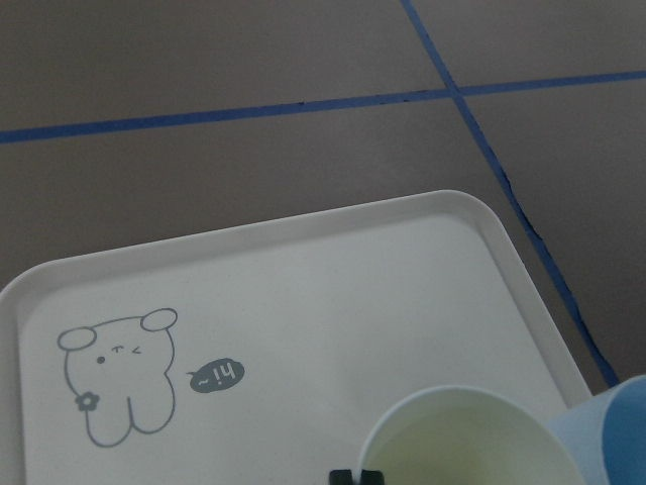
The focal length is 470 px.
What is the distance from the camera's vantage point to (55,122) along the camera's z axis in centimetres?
30.5

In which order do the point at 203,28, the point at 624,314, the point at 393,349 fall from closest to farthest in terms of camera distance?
the point at 393,349 < the point at 624,314 < the point at 203,28

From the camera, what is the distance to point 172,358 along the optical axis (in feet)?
0.817

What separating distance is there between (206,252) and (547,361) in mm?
219

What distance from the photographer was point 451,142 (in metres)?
0.365

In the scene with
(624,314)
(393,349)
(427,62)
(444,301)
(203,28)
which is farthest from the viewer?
(427,62)

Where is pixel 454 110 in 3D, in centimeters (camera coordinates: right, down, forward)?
(10.7, -11.0, 38.3)

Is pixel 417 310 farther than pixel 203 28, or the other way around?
pixel 203 28

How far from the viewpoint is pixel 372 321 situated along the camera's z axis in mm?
281

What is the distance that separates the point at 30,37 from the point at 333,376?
317 mm

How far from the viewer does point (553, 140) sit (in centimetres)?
38.9

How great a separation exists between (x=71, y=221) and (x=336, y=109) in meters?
0.200

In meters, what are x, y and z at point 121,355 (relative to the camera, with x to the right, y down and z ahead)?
(-0.105, 0.057, 0.245)

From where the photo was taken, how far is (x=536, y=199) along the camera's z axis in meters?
0.355

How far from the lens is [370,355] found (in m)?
0.271

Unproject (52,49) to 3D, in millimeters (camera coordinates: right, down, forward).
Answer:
(-193, -140, 333)

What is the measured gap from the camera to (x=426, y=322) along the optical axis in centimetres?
28.8

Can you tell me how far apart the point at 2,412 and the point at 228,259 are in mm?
133

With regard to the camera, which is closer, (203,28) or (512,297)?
(512,297)

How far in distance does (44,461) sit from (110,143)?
0.189 m

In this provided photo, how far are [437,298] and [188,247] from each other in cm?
15.7

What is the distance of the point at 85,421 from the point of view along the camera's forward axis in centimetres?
22.7

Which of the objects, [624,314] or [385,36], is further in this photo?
[385,36]
